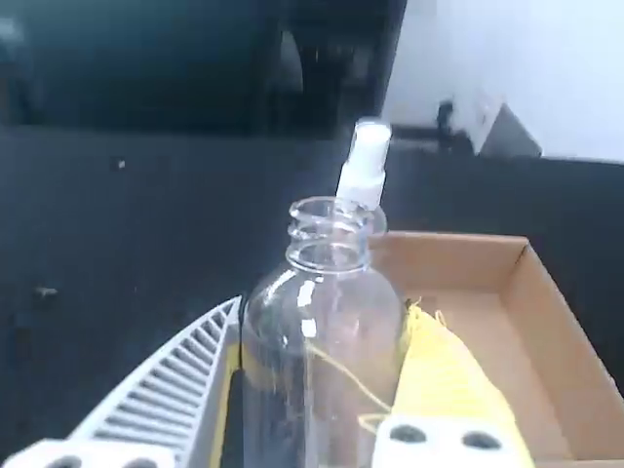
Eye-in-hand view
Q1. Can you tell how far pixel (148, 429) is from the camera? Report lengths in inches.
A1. 3.2 inches

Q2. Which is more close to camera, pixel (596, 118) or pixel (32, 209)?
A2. pixel (32, 209)

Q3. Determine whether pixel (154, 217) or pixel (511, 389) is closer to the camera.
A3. pixel (511, 389)

